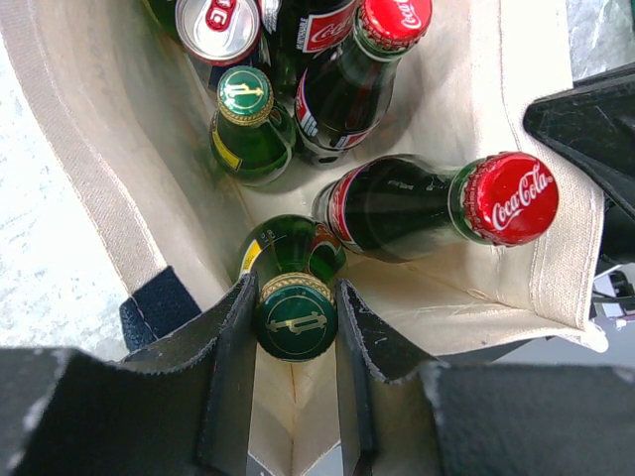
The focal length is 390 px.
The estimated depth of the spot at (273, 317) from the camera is 100 mm.
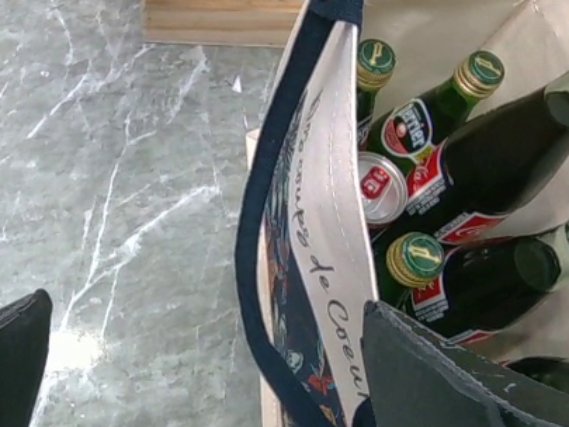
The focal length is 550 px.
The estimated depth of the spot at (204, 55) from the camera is 538 mm.
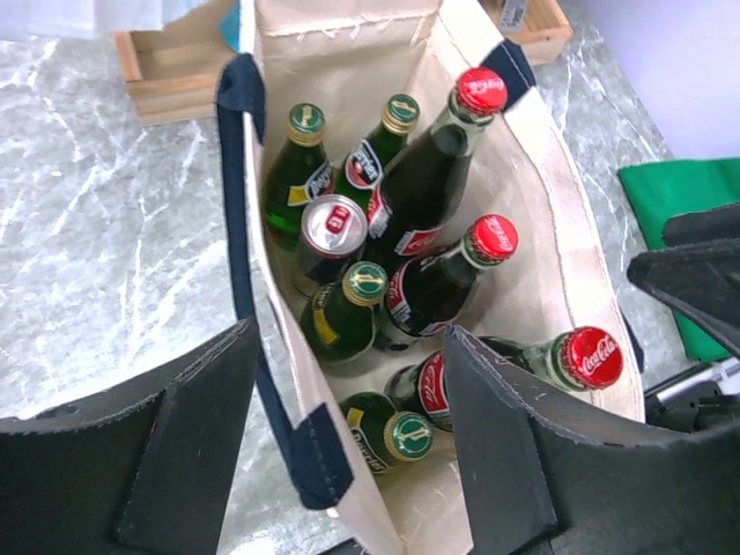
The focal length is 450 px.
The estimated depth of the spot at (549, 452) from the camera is 64 mm.
